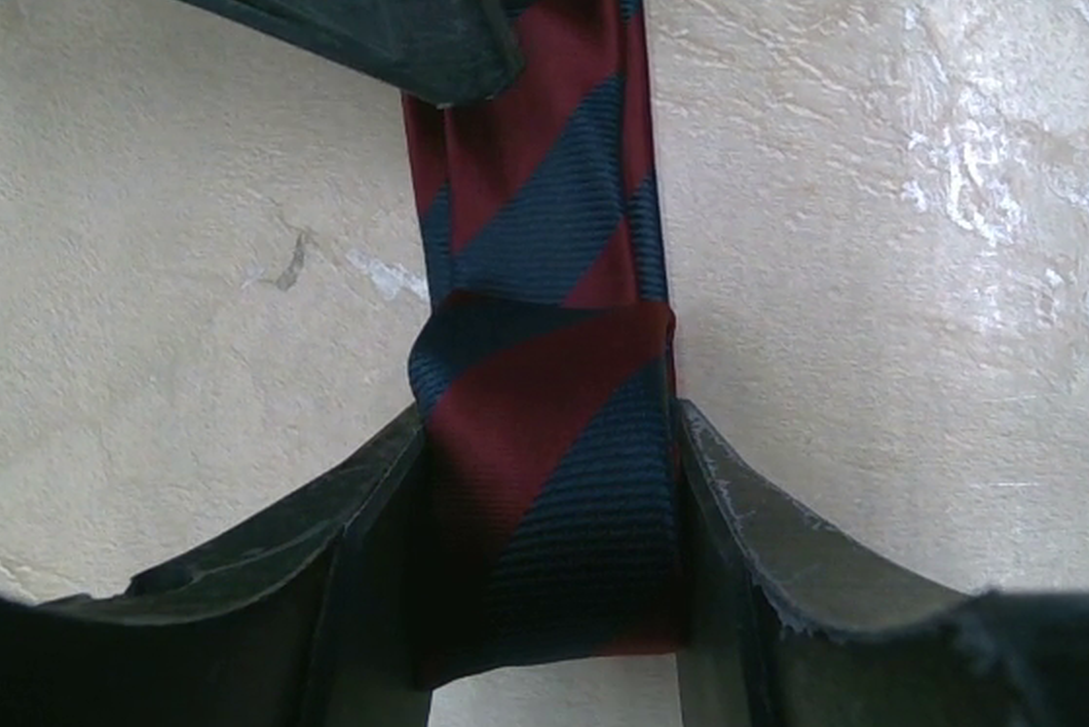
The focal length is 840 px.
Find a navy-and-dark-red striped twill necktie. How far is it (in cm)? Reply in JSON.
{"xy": [548, 573], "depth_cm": 11.4}
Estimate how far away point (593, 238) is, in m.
0.153
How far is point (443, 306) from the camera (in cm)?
15.2
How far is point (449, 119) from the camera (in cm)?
15.8
